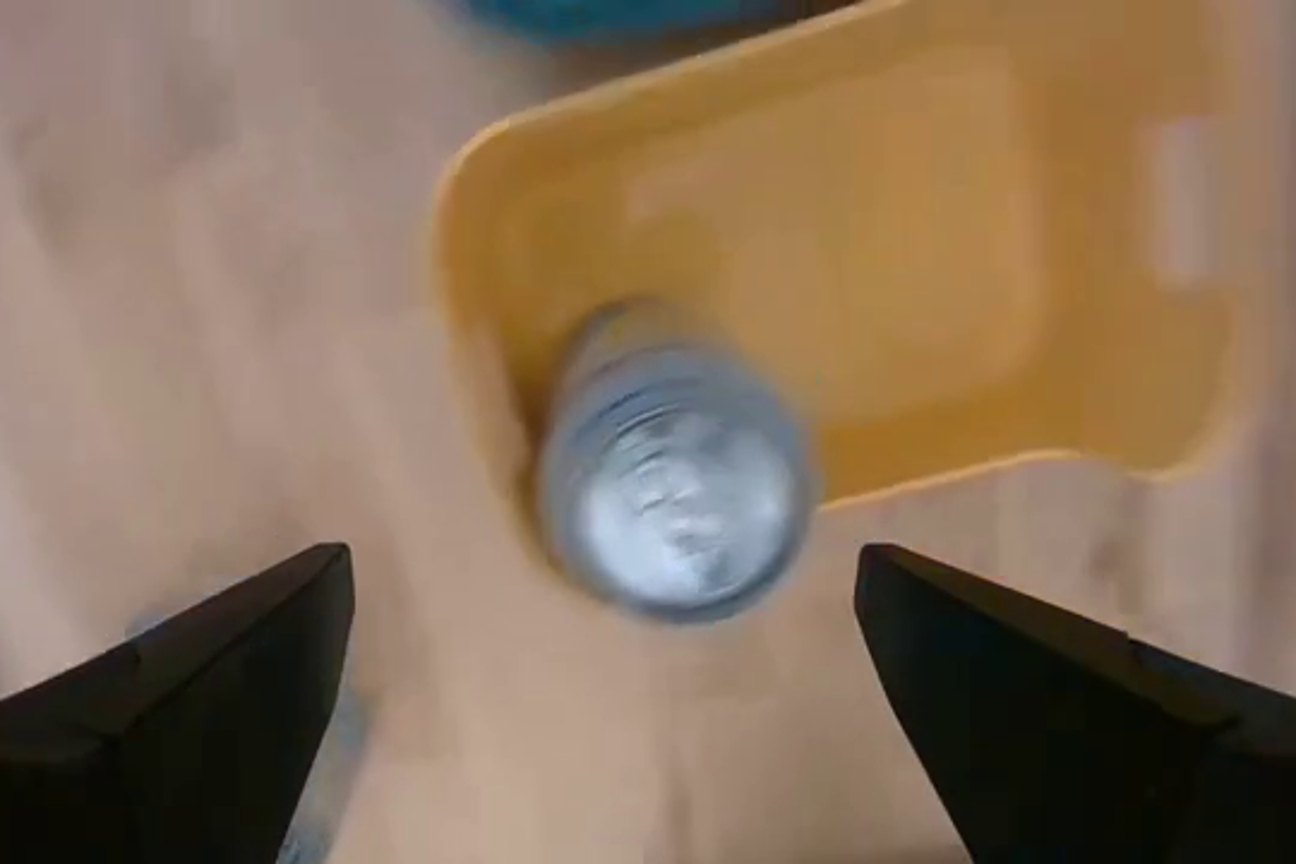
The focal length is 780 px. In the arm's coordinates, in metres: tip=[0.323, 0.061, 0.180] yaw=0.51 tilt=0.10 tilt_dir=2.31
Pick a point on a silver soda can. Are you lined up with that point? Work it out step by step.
Silver soda can: at (673, 481)
Spot straight below the gripper: (608, 456)
Gap right in the image ≈ 0.015 m
Gap up in the image ≈ -0.006 m
Image right, in the arm's axes = (cos(yaw), sin(yaw)) = (cos(0.51), sin(0.51)) = (0.873, 0.488)
Image up, in the arm's axes = (-sin(yaw), cos(yaw)) = (-0.488, 0.873)
Move = gap right × image right + gap up × image up = 0.015 × (0.873, 0.488) + (-0.006) × (-0.488, 0.873) = (0.016, 0.002) m
Goal = tip + move = (0.323, 0.061) + (0.016, 0.002) = (0.339, 0.063) m
Distance to move = √(0.016² + 0.002²) = 0.016 m
Lined up (within 0.02 m)? 0.016 < 0.02, so yes
